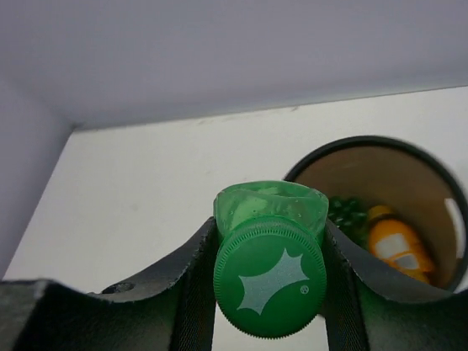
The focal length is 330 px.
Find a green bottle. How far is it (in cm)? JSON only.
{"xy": [270, 269], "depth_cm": 9.1}
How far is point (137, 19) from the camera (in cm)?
63.5
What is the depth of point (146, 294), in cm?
7.0
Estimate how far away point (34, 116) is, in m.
0.88
